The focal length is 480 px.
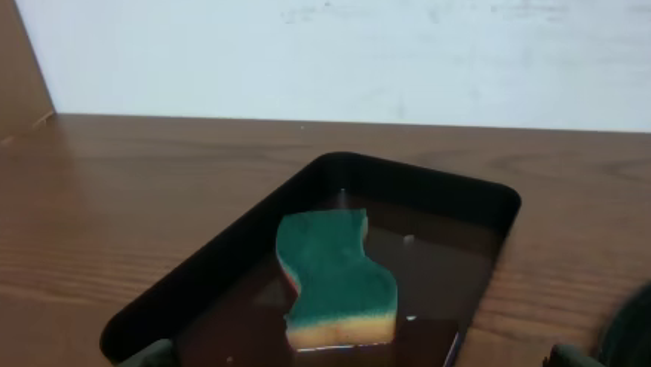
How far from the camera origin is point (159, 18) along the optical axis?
0.61 m

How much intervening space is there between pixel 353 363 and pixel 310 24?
413 mm

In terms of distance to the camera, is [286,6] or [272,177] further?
[286,6]

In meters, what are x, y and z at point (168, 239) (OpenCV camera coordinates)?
(-0.133, 0.049, 0.422)

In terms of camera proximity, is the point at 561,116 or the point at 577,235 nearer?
the point at 577,235

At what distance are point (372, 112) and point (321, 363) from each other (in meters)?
0.38

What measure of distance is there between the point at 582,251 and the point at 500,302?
0.316 ft

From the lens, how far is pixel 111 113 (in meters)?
0.70

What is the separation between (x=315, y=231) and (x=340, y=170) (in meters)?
0.10

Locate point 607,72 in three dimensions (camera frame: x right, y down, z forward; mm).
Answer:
(323, -128, 528)

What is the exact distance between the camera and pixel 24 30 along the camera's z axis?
2.158 feet

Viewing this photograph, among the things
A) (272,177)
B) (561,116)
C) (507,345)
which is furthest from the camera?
(561,116)

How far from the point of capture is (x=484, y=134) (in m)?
0.57

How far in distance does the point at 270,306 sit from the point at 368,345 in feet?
0.25

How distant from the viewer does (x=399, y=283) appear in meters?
0.35

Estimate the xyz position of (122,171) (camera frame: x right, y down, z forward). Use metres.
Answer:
(-0.220, -0.012, 0.543)

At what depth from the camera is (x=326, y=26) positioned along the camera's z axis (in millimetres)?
572

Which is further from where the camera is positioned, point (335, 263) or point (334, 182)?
point (334, 182)

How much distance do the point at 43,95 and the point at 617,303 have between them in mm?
728

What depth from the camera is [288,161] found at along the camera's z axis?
1.768ft

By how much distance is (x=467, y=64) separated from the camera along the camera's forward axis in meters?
0.56

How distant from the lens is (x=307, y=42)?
23.11 inches

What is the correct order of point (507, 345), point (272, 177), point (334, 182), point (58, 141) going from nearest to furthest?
1. point (507, 345)
2. point (334, 182)
3. point (272, 177)
4. point (58, 141)
